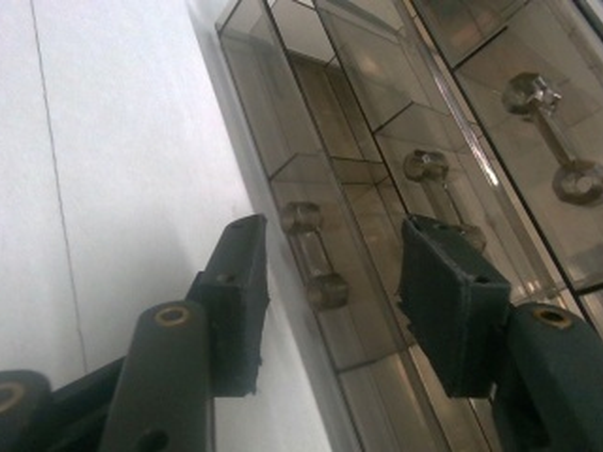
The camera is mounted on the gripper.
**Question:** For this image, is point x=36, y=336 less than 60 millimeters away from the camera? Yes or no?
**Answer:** no

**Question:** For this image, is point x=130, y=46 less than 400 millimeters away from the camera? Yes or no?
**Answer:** yes

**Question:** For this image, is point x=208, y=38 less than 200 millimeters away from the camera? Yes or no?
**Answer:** yes

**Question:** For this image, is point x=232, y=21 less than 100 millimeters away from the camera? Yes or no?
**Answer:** no

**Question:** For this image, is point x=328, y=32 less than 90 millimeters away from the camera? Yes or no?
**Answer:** no

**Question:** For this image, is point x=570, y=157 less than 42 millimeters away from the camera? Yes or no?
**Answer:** no

